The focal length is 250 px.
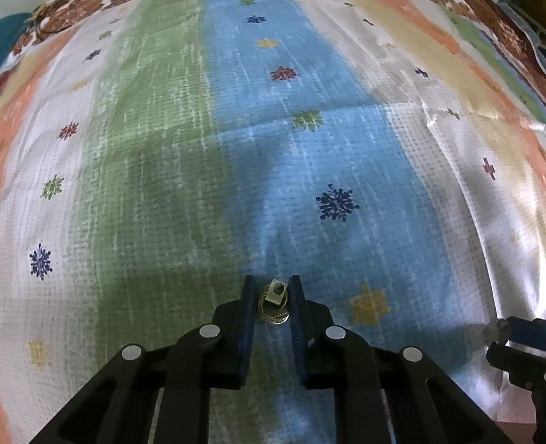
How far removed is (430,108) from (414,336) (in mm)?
174

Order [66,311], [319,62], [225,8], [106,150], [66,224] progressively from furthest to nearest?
[225,8]
[319,62]
[106,150]
[66,224]
[66,311]

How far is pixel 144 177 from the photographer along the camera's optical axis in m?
0.135

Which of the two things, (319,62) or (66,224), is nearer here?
(66,224)

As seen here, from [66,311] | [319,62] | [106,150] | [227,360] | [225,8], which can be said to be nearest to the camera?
[227,360]

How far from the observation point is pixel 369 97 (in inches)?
6.47

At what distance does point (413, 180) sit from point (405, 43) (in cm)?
21.5

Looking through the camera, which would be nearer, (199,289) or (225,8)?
(199,289)

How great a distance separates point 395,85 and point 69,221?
261 mm

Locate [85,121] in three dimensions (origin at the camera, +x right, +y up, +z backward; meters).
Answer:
(-0.152, 0.082, -0.151)

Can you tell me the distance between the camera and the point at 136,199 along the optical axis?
13.0 centimetres

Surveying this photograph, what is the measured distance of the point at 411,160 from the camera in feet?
0.473

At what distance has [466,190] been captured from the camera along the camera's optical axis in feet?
0.449

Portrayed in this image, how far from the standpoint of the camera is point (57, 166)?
0.443 ft

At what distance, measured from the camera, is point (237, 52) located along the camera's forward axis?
0.184m

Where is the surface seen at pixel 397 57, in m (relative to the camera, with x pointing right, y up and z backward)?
(0.127, 0.168, -0.195)

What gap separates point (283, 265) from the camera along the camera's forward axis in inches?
4.74

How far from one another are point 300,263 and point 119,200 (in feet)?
0.357

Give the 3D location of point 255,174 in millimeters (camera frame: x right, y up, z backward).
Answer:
(-10, 26, -138)

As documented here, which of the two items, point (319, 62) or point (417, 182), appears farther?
point (319, 62)

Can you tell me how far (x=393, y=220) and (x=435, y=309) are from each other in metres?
0.056

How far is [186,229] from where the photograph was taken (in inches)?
4.92

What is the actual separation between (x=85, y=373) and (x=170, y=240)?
0.293 ft
